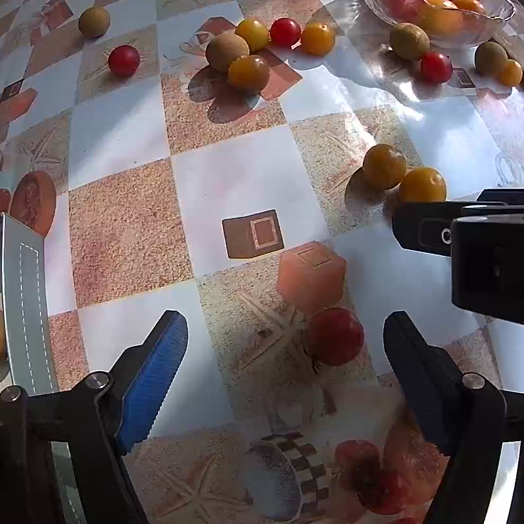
### For moving the red tomato @ [124, 60] to the brown round fruit @ [385, 164], state the direction in the image: up or down.
down

### If the red tomato @ [124, 60] were picked up and set down at the brown round fruit @ [385, 164], which way would it have moved across the image: left or right?
right

### In terms of width, is the brown round fruit @ [385, 164] larger than 0.9cm? True or false?
True.

